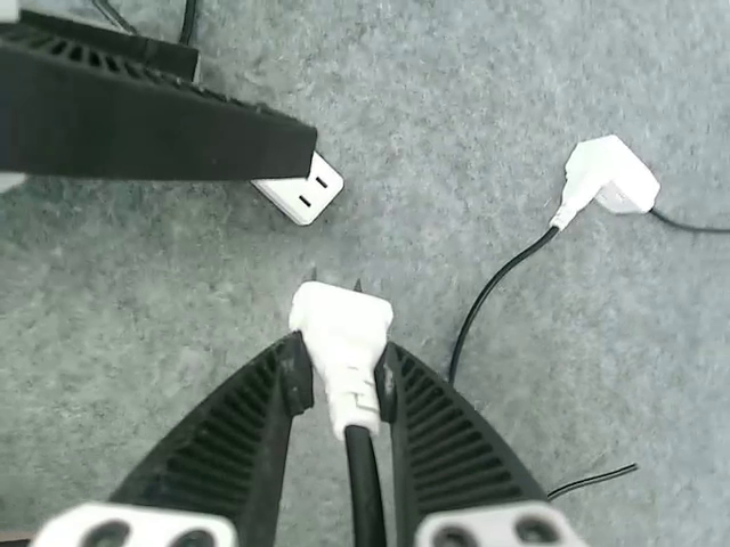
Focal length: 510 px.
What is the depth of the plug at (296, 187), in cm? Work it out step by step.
Physical size ≈ 3.2 cm
Edge pixels: (277, 207), (324, 159)
Apparent size = √((324 − 277)² + (207 − 159)²) = 67 px
Depth = focal length × physical size / apparent size = 510 × 3.2 / 67 = 24.4 cm
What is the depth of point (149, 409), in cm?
24.3
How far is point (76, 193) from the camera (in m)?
0.23
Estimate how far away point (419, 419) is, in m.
0.10
